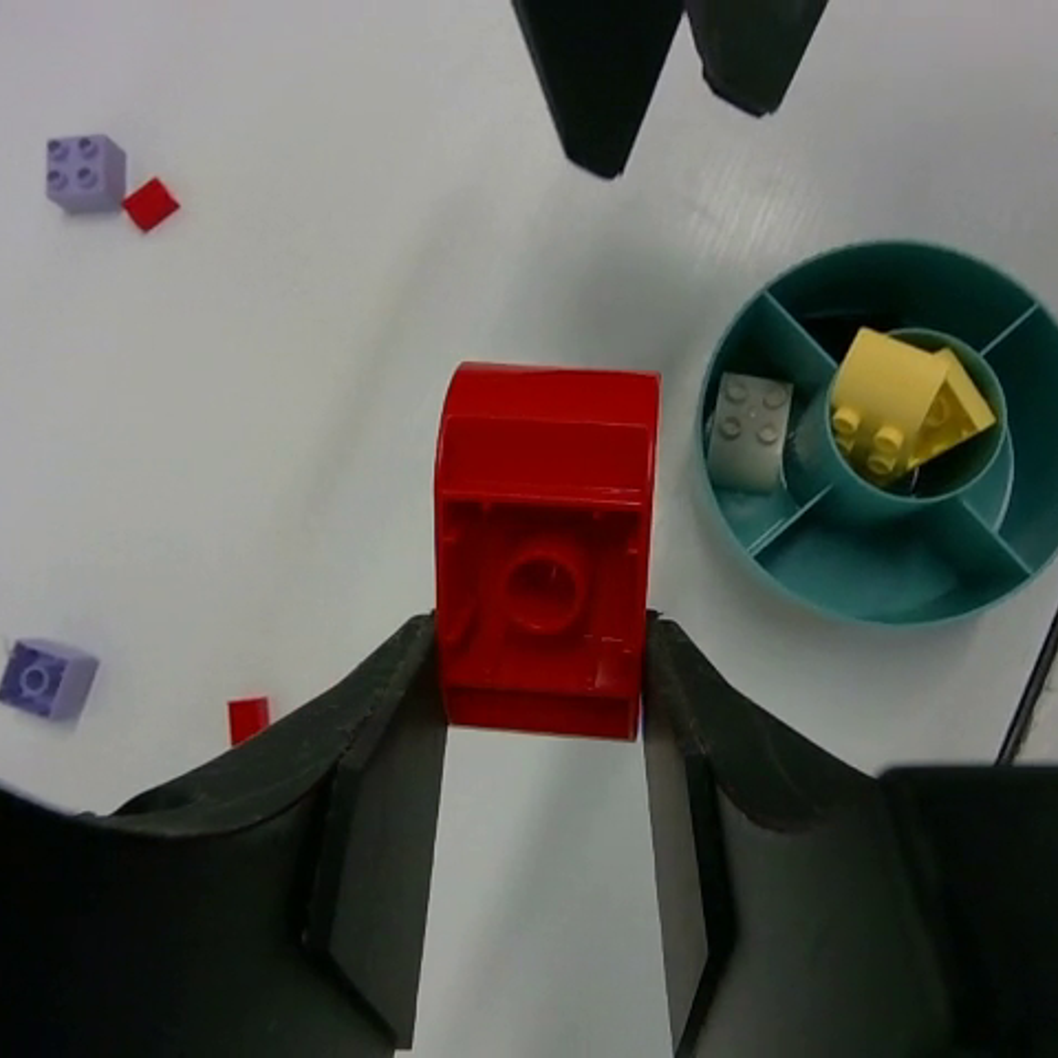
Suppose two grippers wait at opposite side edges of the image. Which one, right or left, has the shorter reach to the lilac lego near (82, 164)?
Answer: left
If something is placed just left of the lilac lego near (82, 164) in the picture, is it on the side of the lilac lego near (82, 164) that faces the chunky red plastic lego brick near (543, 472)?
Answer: no
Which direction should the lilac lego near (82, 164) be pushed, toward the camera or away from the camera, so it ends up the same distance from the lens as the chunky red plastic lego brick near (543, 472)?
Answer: toward the camera
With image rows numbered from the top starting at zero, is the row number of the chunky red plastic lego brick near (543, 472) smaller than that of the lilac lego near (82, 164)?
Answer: no
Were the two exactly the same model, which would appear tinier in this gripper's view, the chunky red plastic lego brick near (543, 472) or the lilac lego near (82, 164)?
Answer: the lilac lego
